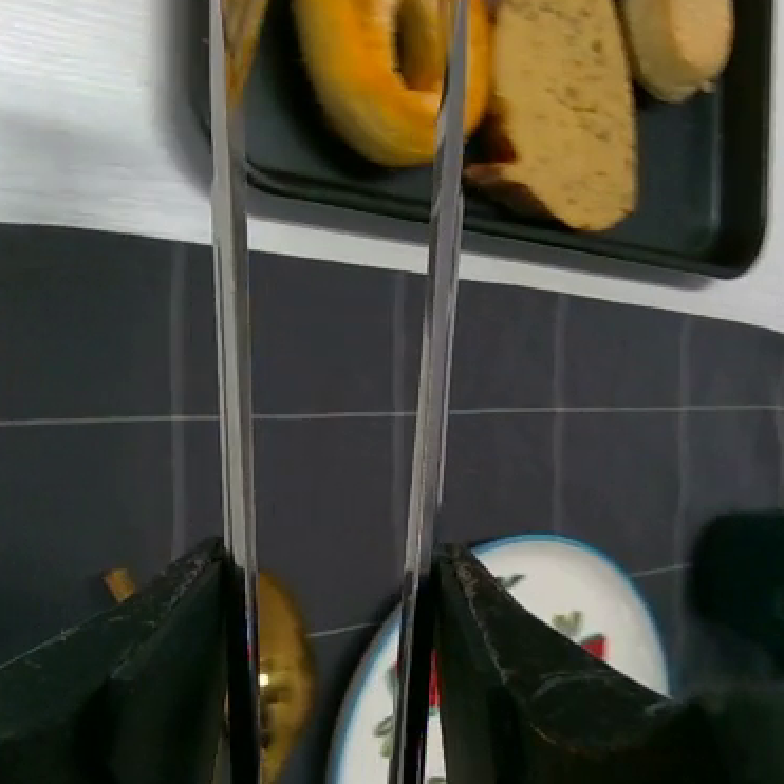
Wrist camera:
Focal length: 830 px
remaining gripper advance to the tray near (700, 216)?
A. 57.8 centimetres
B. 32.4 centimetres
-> B. 32.4 centimetres
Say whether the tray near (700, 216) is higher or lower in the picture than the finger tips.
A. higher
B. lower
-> A. higher
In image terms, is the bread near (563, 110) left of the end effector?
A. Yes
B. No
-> B. No
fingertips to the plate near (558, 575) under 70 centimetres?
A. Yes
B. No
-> A. Yes
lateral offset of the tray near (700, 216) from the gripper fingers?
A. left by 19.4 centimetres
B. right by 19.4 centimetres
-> B. right by 19.4 centimetres
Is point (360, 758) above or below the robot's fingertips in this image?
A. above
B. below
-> B. below
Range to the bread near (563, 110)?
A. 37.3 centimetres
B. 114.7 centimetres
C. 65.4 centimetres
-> A. 37.3 centimetres
